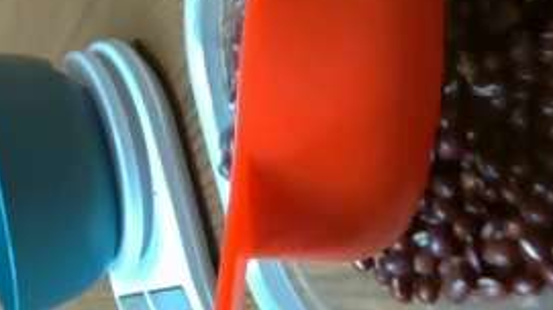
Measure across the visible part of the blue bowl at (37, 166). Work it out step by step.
Actual span ≈ 13.7 cm
Opposite edges: (13, 55), (68, 298)
Apparent span = √((68 - 13)² + (298 - 55)²) = 249 px
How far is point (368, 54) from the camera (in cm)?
9.1
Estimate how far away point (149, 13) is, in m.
0.39
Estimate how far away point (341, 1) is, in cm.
9.1
